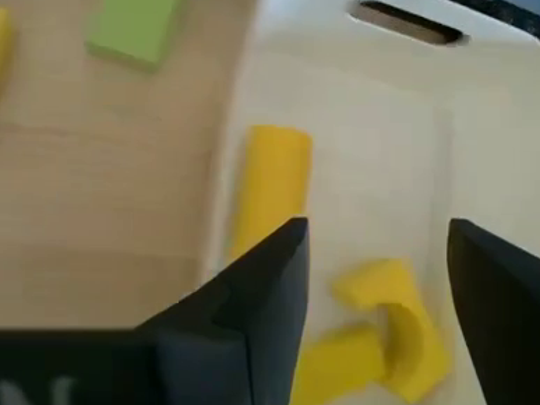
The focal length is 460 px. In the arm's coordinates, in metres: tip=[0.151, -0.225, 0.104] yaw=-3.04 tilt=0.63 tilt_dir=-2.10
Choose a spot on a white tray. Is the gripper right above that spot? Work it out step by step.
White tray: pixel (429, 118)
Spot straight below the gripper: (252, 246)
Gap right in the image ≈ 0.104 m
Gap up in the image ≈ 0.076 m
Image right, in the arm's axes = (cos(yaw), sin(yaw)) = (cos(-3.04), sin(-3.04)) = (-0.995, -0.101)
Image up, in the arm's axes = (-sin(yaw), cos(yaw)) = (0.101, -0.995)
Move = gap right × image right + gap up × image up = 0.104 × (-0.995, -0.101) + 0.076 × (0.101, -0.995) = (-0.096, -0.086) m
Goal = tip + move = (0.151, -0.225) + (-0.096, -0.086) = (0.055, -0.311) m
Distance to move = √((-0.096)² + (-0.086)²) = 0.129 m
Lined up (within 0.02 m)? 0.129 ≥ 0.02, so no
